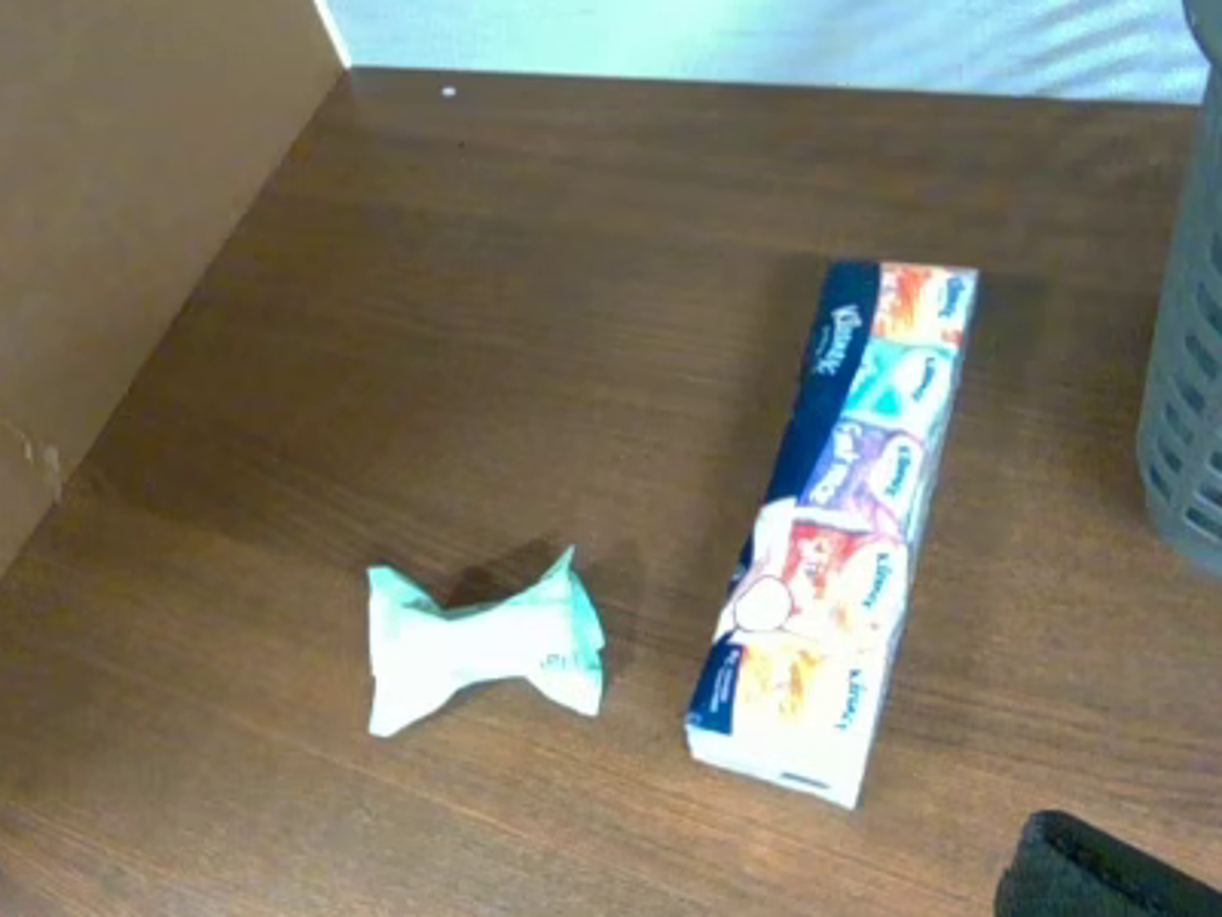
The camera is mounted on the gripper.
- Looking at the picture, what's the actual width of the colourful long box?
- 2.6 inches.
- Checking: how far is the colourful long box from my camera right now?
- 15.9 inches.
